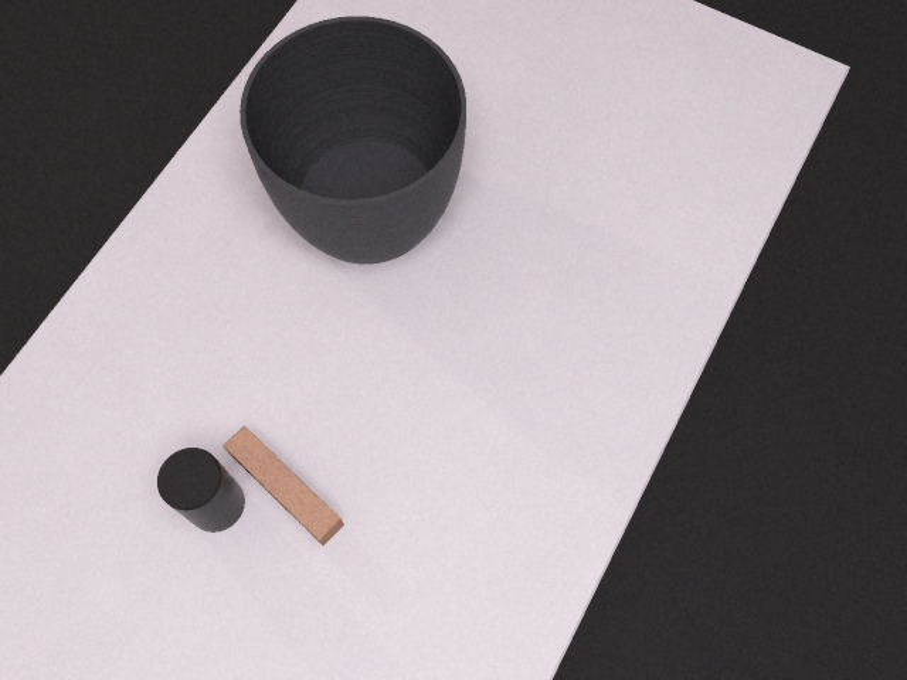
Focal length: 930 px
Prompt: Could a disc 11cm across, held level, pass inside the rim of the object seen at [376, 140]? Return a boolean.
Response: true

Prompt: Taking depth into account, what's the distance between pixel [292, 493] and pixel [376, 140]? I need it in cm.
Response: 33

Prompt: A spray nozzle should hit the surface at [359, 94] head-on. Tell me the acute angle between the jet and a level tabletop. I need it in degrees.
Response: 11

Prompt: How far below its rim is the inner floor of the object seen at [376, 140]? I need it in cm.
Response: 13

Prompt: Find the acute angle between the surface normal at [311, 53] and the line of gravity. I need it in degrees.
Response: 88

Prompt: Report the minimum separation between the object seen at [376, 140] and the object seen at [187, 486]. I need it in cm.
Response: 19

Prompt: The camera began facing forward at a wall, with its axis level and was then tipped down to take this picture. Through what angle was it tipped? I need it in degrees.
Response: 68

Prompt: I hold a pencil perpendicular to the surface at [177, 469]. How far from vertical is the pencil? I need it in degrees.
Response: 0

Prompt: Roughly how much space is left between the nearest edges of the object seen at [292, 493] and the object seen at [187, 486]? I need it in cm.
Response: 1

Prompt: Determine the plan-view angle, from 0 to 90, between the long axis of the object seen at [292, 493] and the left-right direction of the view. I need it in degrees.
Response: 43

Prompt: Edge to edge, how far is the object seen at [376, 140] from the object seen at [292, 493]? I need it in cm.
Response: 16

